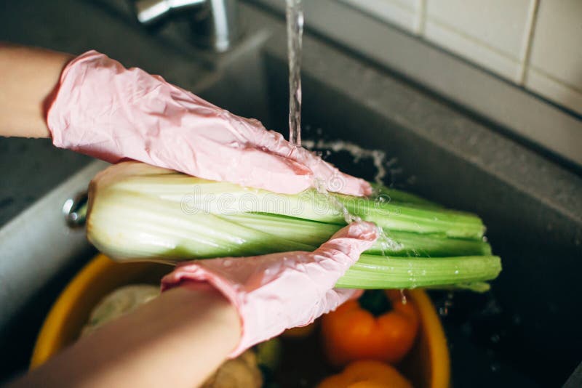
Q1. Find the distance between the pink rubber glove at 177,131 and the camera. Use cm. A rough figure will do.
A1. 57 centimetres

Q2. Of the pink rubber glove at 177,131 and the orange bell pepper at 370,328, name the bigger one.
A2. The pink rubber glove

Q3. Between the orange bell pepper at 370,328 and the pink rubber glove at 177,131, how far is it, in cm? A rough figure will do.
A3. 23 centimetres

